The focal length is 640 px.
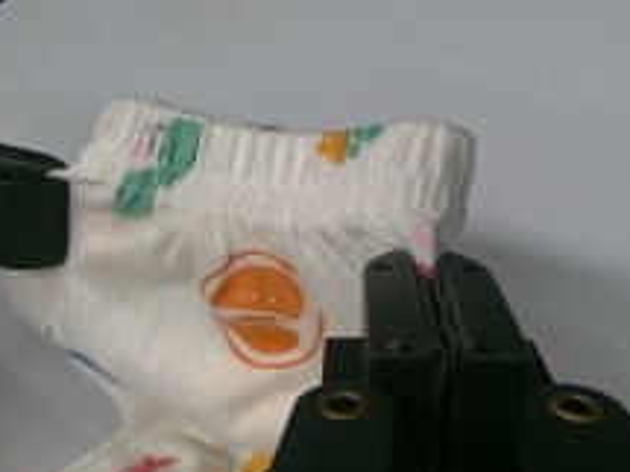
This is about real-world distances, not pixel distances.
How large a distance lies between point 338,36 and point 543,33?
0.333ft

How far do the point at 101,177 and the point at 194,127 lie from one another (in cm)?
2.3

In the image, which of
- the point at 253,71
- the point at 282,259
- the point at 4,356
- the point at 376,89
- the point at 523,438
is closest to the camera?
the point at 523,438

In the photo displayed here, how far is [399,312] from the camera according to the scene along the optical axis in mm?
86

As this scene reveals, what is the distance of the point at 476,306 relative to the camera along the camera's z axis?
3.39 inches

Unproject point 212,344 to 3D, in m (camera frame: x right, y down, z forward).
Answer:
(-0.023, 0.024, 0.144)

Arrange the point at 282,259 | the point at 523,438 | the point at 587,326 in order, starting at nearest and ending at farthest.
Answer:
the point at 523,438 → the point at 282,259 → the point at 587,326

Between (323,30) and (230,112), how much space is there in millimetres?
67

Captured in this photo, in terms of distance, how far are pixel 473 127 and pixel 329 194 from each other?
134mm

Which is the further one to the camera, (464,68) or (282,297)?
(464,68)

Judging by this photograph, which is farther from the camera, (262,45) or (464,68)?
(262,45)

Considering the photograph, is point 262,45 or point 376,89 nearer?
point 376,89

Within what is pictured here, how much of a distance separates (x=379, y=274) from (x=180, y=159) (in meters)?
0.061

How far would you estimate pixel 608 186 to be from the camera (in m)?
0.199

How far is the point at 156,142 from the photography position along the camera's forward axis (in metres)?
0.141

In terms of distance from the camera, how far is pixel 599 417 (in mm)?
64

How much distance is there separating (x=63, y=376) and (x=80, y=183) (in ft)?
0.386

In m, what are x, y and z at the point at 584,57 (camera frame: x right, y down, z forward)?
(0.105, -0.070, 0.243)

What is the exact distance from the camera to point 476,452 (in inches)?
2.93

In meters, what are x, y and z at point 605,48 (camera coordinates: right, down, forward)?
(0.113, -0.073, 0.242)

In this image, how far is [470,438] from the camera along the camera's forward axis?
0.074 m

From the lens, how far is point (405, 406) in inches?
3.00

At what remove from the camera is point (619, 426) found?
6.3 centimetres
